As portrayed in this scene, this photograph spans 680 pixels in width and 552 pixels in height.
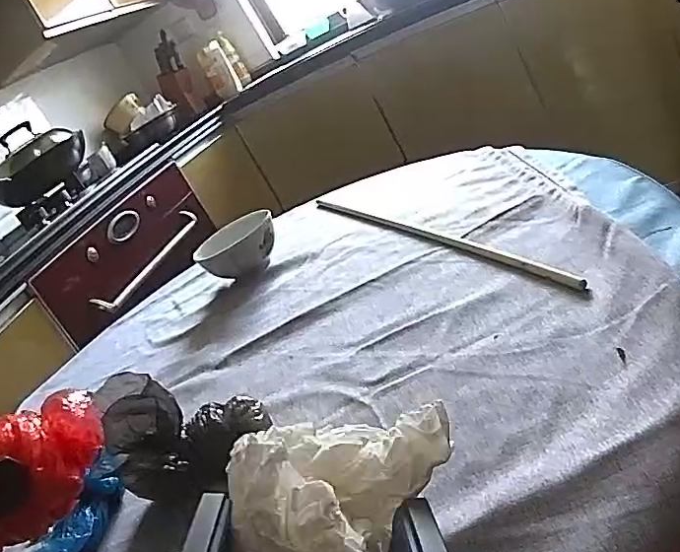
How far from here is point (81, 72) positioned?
2.11 metres

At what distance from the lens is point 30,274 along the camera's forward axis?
3.302 feet

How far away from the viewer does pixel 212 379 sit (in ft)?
1.91

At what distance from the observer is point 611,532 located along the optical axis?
0.23 meters

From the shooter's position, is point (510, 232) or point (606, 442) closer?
point (606, 442)

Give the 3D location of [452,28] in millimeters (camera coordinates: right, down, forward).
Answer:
(306, -673, 1527)

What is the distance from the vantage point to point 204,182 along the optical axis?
1.58 m

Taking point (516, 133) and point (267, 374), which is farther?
point (516, 133)

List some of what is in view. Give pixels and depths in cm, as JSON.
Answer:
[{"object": "crumpled white plastic bag", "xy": [328, 524], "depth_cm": 10.0}]

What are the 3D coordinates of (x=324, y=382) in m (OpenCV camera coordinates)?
(-0.012, 0.084, 0.476)

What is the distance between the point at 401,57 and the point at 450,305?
1287 mm

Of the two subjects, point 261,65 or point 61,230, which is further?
point 261,65

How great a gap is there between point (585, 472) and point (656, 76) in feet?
4.90

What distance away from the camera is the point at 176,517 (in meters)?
0.41

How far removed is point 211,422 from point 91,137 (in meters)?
1.93

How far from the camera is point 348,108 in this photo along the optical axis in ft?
5.60

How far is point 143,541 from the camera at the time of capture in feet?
1.31

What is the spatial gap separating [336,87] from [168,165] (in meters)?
0.54
